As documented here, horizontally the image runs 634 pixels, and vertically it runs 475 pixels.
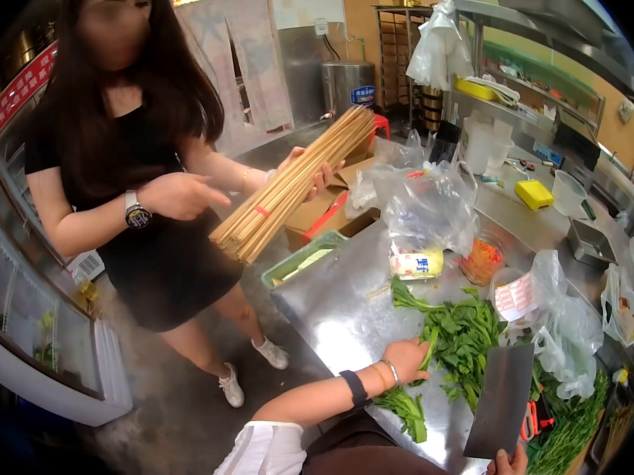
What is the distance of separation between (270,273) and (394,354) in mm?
643

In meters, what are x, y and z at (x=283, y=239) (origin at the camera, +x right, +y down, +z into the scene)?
(-0.220, 0.015, 1.597)

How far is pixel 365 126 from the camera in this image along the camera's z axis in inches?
18.14

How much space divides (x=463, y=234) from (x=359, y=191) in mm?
865

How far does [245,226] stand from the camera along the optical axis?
13.46 inches

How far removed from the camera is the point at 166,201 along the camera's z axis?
1.086ft

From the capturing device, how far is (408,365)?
37.9 centimetres

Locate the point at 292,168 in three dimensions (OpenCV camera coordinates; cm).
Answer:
(-3.9, -11.2, 38.2)

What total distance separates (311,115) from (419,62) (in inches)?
108.89

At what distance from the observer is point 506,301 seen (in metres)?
0.474

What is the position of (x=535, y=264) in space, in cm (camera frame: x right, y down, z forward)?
(51.3, 6.2, 39.3)

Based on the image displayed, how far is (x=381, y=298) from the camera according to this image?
586 millimetres

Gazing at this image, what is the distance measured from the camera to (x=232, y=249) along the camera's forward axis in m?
0.349

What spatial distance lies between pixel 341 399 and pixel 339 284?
1.066 ft

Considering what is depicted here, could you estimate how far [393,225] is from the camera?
1.999 ft

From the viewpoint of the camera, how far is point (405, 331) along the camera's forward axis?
20.41 inches

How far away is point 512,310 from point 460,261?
224 millimetres

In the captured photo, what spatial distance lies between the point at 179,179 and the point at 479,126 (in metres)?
0.815
